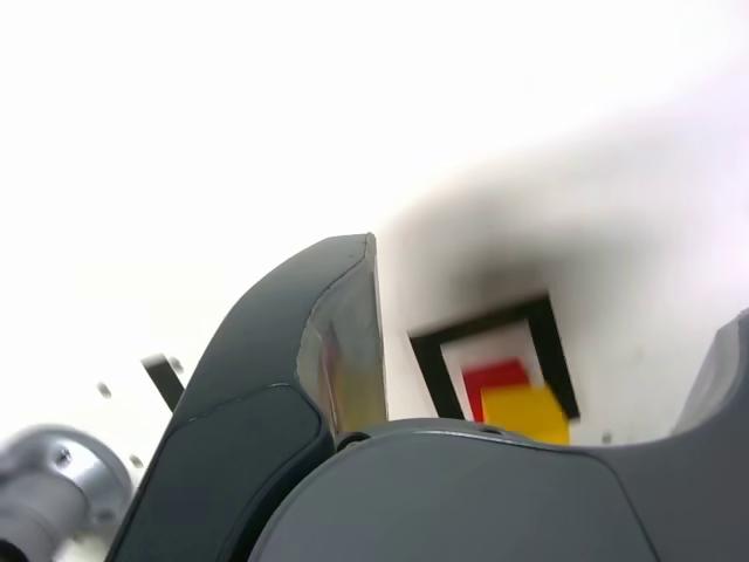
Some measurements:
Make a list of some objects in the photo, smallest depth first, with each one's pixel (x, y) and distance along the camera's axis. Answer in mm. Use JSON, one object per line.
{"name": "yellow block", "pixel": [535, 413], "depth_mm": 275}
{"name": "black square frame", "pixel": [537, 313], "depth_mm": 304}
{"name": "red block", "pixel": [504, 372], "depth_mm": 319}

